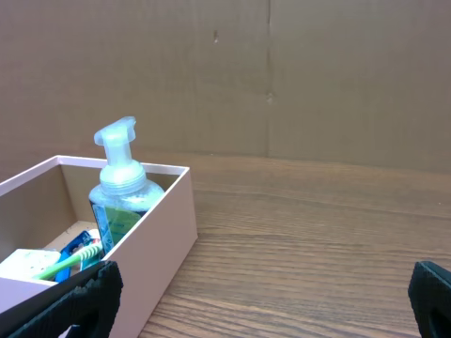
<question>I need to know whether the pump bottle seen at 117,188 is less than 10 cm from the hand's fingertips. Yes or no?</question>
<answer>No.</answer>
